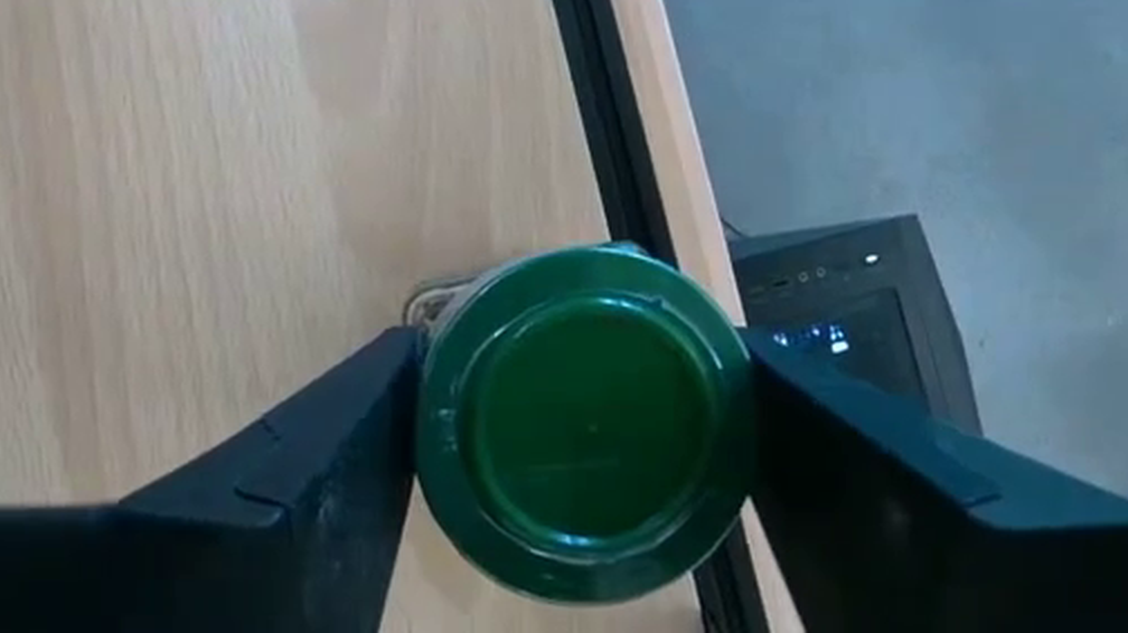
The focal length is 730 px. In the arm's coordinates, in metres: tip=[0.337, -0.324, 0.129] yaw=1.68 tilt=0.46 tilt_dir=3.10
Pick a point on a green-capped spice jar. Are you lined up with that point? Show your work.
Green-capped spice jar: at (587, 421)
Where the gripper would land: (578, 355)
Offset right in the picture ~ -0.002 m
Offset up in the picture ~ -0.006 m
Picture right, in the arm's axes = (cos(yaw), sin(yaw)) = (cos(1.68), sin(1.68)) = (-0.109, 0.994)
Picture up, in the arm's axes = (-sin(yaw), cos(yaw)) = (-0.994, -0.109)
Move = offset right * picture right + offset up * picture up = -0.002 * (-0.109, 0.994) + (-0.006) * (-0.994, -0.109) = (0.006, -0.001) m
New position = tip + move = (0.337, -0.324) + (0.006, -0.001) = (0.343, -0.325) m
Length of the move = sqrt(0.006**2 + (-0.001)**2) = 0.006 m
Lined up (within 0.02 m)? 0.006 < 0.02, so yes
